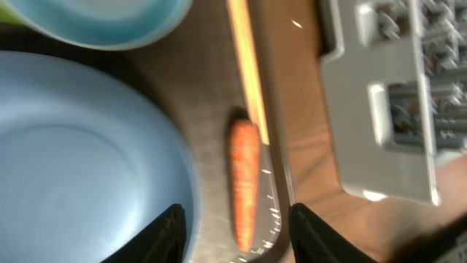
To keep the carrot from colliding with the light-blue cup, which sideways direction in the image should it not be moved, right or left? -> left
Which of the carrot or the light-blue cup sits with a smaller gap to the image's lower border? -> the carrot
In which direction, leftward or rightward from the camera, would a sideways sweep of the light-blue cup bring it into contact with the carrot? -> rightward
